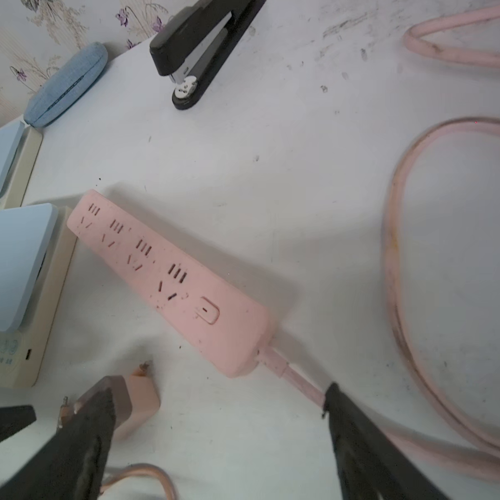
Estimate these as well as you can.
If a hook dragged the power strip at column 172, row 286 horizontally until it reached the nearer side edge of the picture, would it move left or right? left
Going by the picture, should the electronic scale at column 7, row 268 be shifted right or left to make it less off-centre? right
